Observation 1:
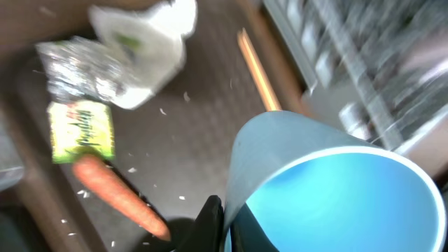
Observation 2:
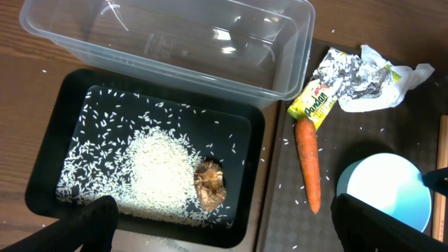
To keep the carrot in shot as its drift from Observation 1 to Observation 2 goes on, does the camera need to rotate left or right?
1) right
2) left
1) right
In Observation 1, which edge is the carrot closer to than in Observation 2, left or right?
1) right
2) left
2) left
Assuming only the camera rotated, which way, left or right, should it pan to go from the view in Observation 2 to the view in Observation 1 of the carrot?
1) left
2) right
2) right
